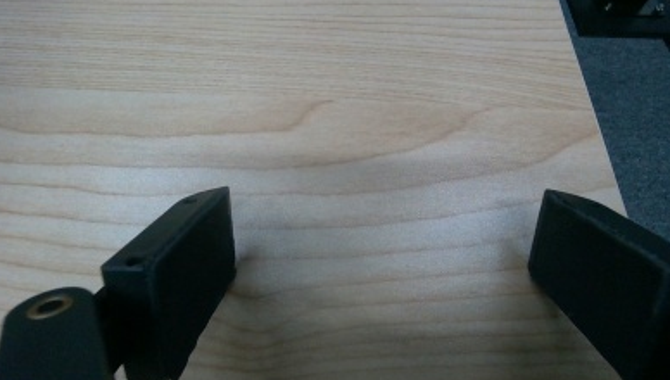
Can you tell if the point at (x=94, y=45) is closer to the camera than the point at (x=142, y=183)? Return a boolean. False
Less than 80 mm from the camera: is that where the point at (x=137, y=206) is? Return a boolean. False
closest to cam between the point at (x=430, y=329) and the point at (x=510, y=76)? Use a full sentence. Looking at the point at (x=430, y=329) and the point at (x=510, y=76), the camera sits closer to the point at (x=430, y=329).
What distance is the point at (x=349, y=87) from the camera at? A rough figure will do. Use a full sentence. The point at (x=349, y=87) lies at roughly 131 mm from the camera.
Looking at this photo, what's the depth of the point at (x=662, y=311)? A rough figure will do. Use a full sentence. Relative to the camera, the point at (x=662, y=311) sits at a depth of 58 mm.
